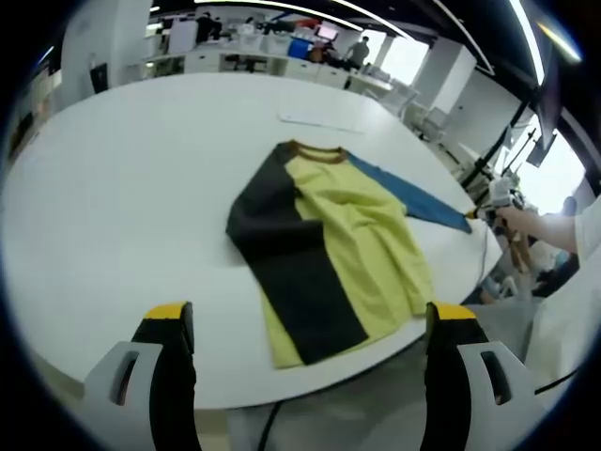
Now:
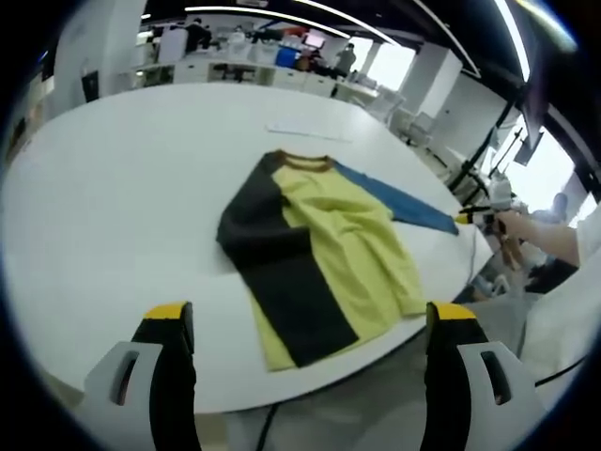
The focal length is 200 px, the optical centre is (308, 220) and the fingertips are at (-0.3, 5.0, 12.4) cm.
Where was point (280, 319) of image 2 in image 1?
[288, 316]
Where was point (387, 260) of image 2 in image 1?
[399, 256]
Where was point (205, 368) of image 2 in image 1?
[205, 366]
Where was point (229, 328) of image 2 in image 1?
[236, 323]
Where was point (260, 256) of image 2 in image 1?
[270, 249]
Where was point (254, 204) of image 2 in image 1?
[266, 195]
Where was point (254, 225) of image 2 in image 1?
[265, 218]
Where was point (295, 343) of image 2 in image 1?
[303, 340]
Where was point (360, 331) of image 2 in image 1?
[370, 330]
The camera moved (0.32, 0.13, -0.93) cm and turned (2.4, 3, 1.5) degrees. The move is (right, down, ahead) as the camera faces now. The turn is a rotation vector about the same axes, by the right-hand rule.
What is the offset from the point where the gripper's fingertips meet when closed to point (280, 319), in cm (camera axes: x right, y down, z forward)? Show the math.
Same point in image 1: (288, 316)
Lens distortion: small
With the camera's turn undone = (288, 316) rotated by (-2.4, -3, -1.5) degrees = (280, 328)
Disparity in y = 328 - 319 = 9 px, too small to triangulate
Depth by eye ≈ 20.7 cm
Right of the camera ≈ -3.3 cm
Down from the camera ≈ 11.4 cm
Offset = (right, down, depth) - fingertips = (-3.3, 11.4, 20.7) - (-0.3, 5.0, 12.4) = (-3.0, 6.4, 8.3) cm
Would the fingertips close on that exact spot? no
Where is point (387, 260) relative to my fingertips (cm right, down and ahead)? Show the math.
Same point in image 1: (399, 256)
Lens distortion: small
With the camera's turn undone = (399, 256) rotated by (-2.4, -3, -1.5) degrees = (388, 262)
Disparity in y = 262 - 260 = 2 px, too small to triangulate
Depth by eye ≈ 31.4 cm
Right of the camera ≈ 13.2 cm
Down from the camera ≈ 6.8 cm
Offset = (right, down, depth) - fingertips = (13.2, 6.8, 31.4) - (-0.3, 5.0, 12.4) = (13.5, 1.8, 19.0) cm
Would the fingertips close on that exact spot? no
